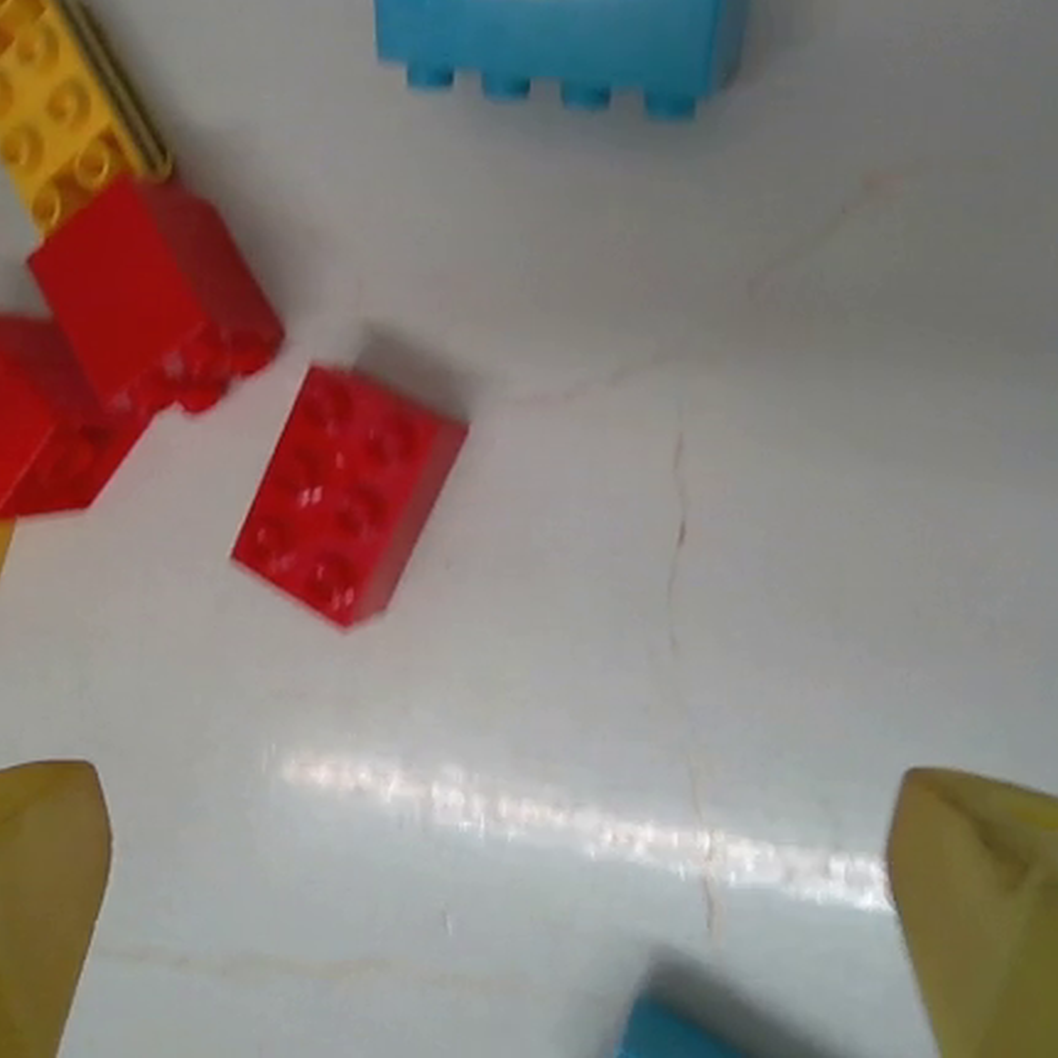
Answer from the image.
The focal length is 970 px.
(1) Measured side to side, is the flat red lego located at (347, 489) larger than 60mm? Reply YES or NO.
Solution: NO.
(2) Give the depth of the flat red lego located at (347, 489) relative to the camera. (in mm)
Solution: 199mm.
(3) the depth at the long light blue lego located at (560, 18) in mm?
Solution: 165mm.
